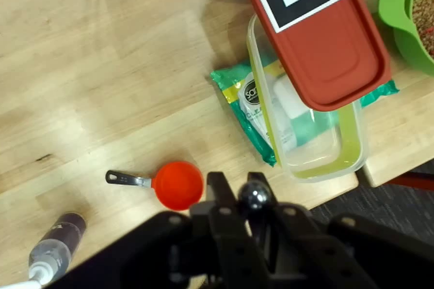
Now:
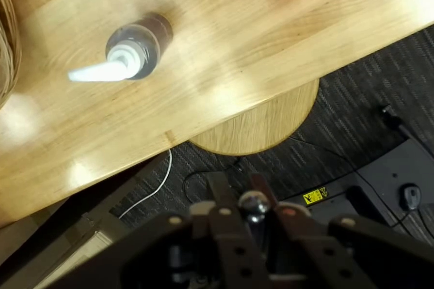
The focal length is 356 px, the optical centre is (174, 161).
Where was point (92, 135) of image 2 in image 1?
out of view
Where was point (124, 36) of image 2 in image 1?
[43, 251]
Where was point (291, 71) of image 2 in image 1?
hidden
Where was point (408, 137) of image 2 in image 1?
hidden
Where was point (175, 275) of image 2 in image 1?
on the gripper
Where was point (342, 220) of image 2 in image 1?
on the gripper
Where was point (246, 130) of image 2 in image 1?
out of view
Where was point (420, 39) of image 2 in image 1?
hidden
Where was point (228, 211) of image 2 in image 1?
on the gripper
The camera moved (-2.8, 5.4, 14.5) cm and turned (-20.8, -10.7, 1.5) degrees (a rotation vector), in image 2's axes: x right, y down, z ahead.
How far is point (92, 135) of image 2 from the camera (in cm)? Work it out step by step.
Same point in image 1: out of view, so can't triangulate
Estimated depth ≈ 51.6 cm
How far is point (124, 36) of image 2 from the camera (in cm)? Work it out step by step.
Same point in image 1: (43, 251)
Lens distortion: small
Corrected for the turn = (43, 251) rotated by (20.8, 10.7, -1.5) degrees = (118, 121)
Shift in y = 121 - 36 = 85 px
Pixels from centre = 121 - 161 = -40 px
Depth = (focal length * move down - pixels from centre * move ahead) / shift = (356 * 5.4 - (-40) * 14.5) / 85 = (1922.4 - (-580)) / 85 = 2502.4 / 85 = 29.4 cm
